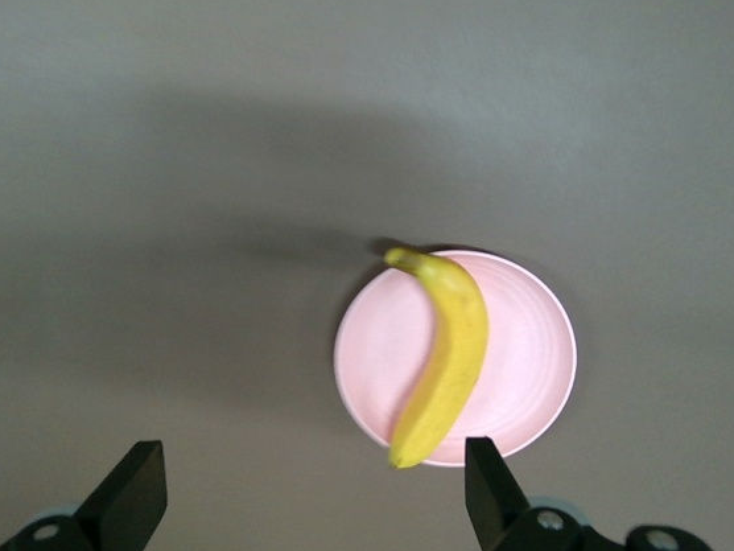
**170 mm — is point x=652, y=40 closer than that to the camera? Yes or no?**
No

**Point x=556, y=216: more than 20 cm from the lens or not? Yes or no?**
Yes

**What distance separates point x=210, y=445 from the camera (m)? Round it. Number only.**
0.50

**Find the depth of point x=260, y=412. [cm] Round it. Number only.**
48

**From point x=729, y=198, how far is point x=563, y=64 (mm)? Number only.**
167

